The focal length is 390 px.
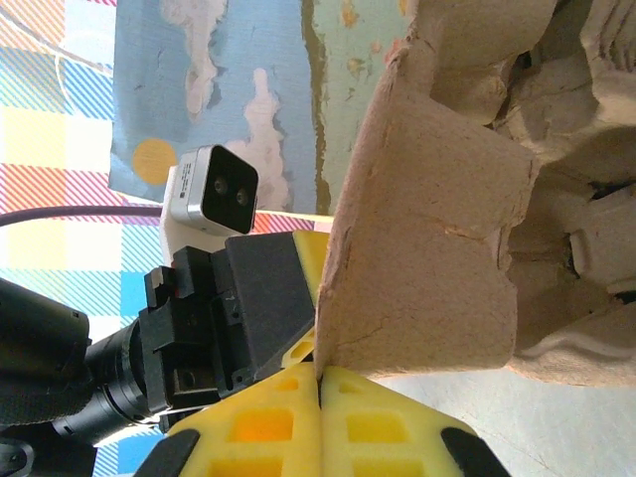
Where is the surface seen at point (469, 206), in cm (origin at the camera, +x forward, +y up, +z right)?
(10.8, 0.9, 4.3)

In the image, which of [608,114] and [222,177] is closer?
[608,114]

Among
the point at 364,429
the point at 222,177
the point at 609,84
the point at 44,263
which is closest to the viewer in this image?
the point at 364,429

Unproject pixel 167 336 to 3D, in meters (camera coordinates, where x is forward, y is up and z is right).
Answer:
(0.154, -0.038, -0.058)

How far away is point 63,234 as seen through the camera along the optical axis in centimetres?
66.1

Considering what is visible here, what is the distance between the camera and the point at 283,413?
70 mm

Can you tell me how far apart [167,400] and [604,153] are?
19.5 cm

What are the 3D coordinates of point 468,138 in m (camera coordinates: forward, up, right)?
(0.106, 0.028, 0.042)

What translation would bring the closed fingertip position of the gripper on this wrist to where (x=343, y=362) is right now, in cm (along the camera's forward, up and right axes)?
(0.5, 0.4, 0.6)

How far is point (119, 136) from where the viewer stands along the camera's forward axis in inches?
9.23

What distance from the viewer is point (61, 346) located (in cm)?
18.2

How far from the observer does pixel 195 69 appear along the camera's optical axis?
0.266m

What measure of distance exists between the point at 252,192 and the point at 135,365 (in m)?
0.111

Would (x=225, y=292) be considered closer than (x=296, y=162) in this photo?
Yes

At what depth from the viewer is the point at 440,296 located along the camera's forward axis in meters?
0.105

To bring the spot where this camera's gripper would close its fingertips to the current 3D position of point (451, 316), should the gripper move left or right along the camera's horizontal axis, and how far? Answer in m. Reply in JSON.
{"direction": "right", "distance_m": 0.036}

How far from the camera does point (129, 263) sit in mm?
702

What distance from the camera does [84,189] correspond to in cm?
65.4

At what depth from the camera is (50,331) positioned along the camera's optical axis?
179 mm

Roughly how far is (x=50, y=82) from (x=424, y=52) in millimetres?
697

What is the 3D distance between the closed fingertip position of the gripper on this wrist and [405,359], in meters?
0.025

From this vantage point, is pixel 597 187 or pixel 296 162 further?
pixel 296 162

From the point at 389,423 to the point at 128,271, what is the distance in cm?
72.4

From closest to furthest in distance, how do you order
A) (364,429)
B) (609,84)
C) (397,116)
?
(364,429) < (397,116) < (609,84)

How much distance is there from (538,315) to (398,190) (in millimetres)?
119

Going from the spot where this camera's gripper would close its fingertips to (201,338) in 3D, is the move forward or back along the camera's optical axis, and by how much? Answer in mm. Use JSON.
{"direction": "forward", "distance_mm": 69}

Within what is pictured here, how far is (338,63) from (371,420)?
11.04 inches
